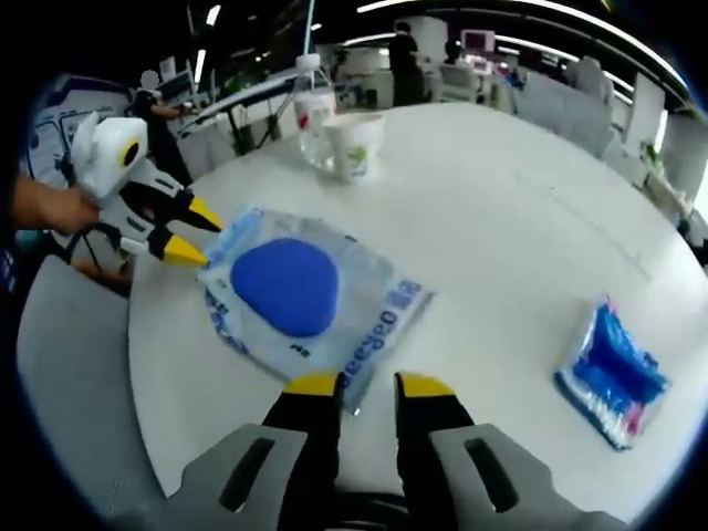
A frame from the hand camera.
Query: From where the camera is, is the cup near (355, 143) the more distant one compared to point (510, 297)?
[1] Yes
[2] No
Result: [1]
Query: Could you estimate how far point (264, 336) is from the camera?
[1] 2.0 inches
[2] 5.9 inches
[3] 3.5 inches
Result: [2]
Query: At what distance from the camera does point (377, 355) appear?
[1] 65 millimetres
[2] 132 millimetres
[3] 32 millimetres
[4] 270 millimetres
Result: [2]
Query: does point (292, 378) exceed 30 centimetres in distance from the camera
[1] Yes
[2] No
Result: [2]
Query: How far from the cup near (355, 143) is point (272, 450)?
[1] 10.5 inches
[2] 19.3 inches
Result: [1]
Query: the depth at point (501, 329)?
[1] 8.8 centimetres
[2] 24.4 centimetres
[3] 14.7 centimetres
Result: [3]
